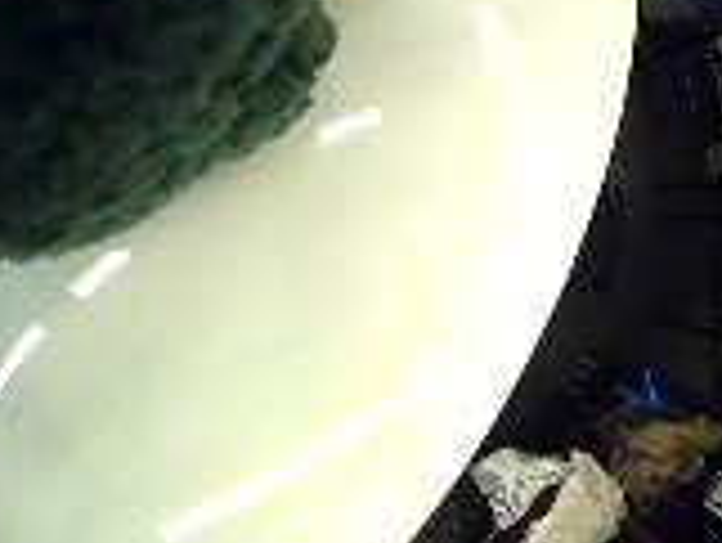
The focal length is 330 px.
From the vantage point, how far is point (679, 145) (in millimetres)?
958

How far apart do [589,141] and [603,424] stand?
1008mm

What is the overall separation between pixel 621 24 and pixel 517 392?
1.07 m

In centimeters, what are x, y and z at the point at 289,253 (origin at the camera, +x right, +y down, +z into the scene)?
(-2.0, -0.5, 9.6)

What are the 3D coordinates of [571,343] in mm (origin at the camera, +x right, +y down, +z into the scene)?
(697, 251, 967)

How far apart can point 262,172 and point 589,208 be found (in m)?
0.11

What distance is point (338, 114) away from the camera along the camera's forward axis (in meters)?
0.09

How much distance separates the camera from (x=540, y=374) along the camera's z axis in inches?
37.79

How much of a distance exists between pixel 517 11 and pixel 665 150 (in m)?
1.50

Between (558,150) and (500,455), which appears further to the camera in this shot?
(500,455)

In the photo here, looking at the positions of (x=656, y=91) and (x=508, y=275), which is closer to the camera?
(x=508, y=275)

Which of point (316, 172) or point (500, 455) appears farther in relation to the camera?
point (500, 455)

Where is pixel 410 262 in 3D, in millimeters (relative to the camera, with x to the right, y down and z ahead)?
(14, -3, 100)

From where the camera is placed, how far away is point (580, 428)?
799 millimetres

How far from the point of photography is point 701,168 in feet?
3.26

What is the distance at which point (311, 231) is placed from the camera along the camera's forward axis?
9.6cm

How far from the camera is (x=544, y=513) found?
2.215 feet

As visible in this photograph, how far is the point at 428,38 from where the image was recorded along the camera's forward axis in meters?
0.09

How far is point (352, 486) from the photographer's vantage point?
0.11 meters

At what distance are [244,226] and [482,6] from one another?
0.335 feet

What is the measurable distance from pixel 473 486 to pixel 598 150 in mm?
1172
